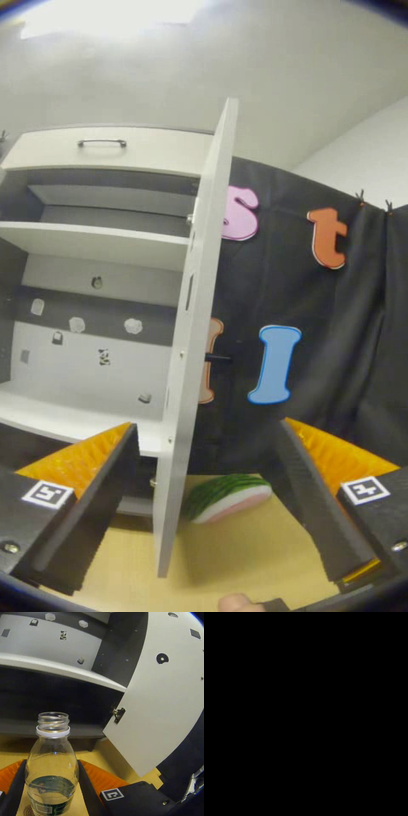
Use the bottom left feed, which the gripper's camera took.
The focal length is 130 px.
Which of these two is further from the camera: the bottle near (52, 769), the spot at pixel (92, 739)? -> the spot at pixel (92, 739)
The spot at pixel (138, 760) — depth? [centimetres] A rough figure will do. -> 32 cm
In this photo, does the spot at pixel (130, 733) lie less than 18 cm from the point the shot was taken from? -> nope
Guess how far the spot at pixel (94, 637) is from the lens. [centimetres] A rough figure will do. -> 49 cm
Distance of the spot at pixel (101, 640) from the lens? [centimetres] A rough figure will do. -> 52 cm
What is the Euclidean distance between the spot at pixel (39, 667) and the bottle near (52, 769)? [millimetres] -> 213 mm
